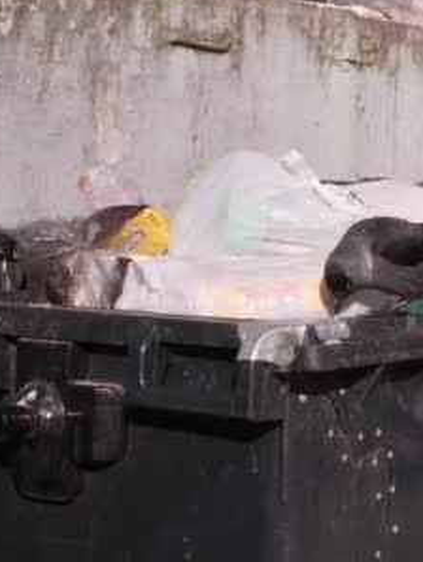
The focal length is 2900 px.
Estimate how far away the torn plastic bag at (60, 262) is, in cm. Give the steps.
Edge pixels: (16, 261), (127, 261)
Actual size: about 23.4 cm
Apparent size = 127 - 16 = 111 px
Distance from the camera = focal length * actual size / apparent size = 2900 * 23.4 / 111 = 611.4 cm
